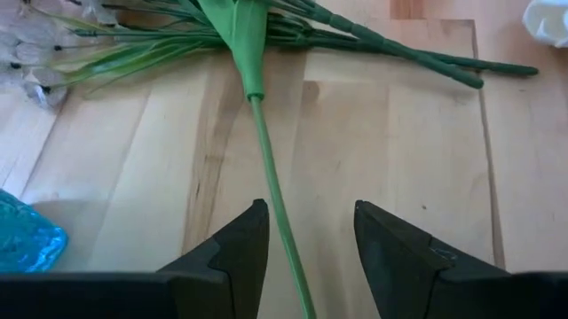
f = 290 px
Q: My fingers need to get to the blue vase at (26, 244). Left or right, up or down, forward or back, by how much each in cm?
A: About 11.5 centimetres left, 1.5 centimetres down and 0.1 centimetres back.
Q: How should I move, left or right, to get my gripper in line with the thin green stem at (272, 190)?
A: The answer is left.
Q: What's the along-axis gap between the gripper tips and the thin green stem at (272, 190) in cm?
A: Close to 1.9 centimetres.
